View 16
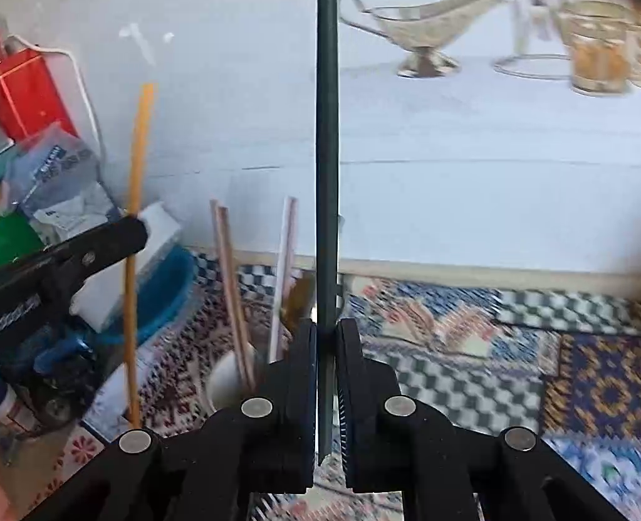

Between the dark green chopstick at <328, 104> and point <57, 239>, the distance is 43.2 centimeters.
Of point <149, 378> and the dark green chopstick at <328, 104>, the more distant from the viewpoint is point <149, 378>.
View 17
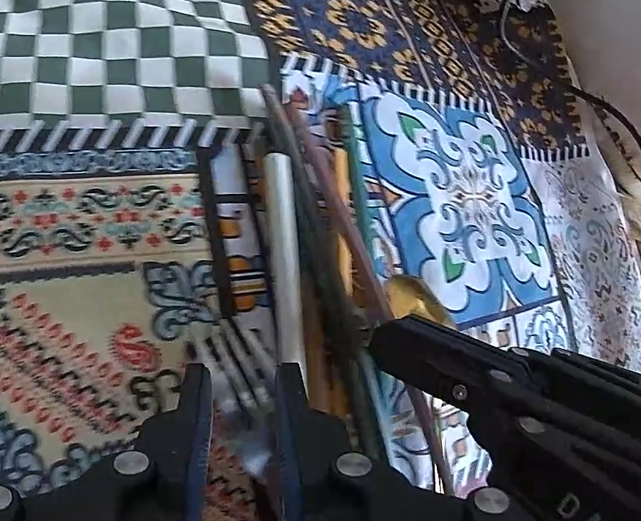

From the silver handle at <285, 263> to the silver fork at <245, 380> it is 4.3 centimeters.
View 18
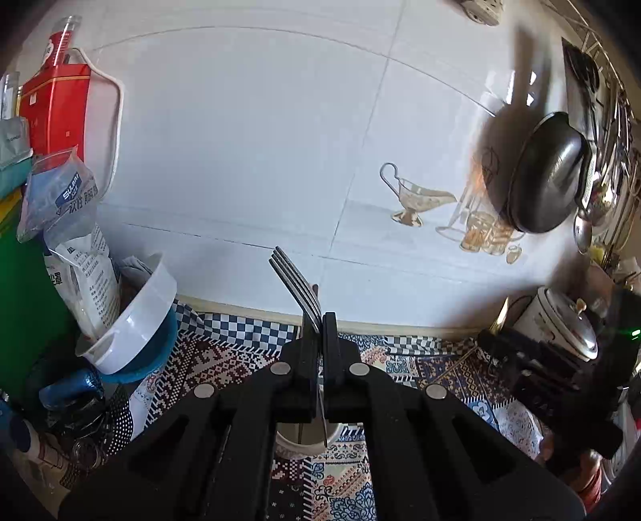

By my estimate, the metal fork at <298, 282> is 13.3 centimeters from the camera.
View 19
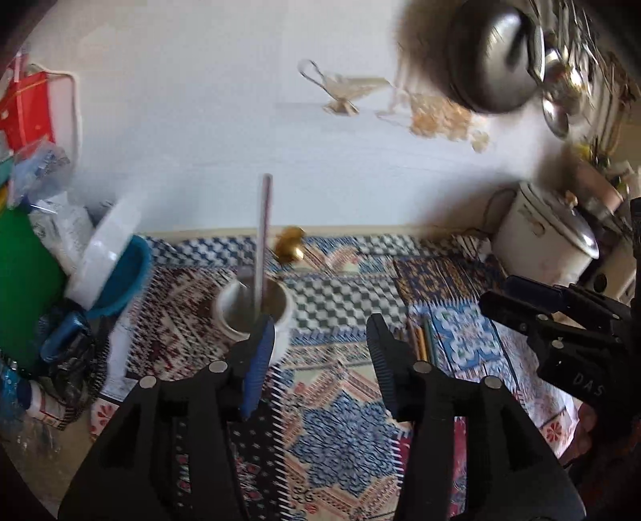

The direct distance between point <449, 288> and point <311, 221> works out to 29.7 centimeters.
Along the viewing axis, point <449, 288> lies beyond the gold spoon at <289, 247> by 15.6 centimeters.
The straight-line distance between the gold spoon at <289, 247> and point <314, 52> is 26.4 centimeters.
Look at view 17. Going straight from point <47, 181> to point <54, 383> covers 7.0 centimeters.
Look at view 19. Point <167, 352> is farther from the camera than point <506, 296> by 16.1 centimeters.
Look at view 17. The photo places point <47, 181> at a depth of 13.3 centimeters.
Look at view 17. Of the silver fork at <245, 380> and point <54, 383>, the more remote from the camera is the silver fork at <245, 380>.
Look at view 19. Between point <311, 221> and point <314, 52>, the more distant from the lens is point <311, 221>.
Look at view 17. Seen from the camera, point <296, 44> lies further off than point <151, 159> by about 5.1 centimeters.
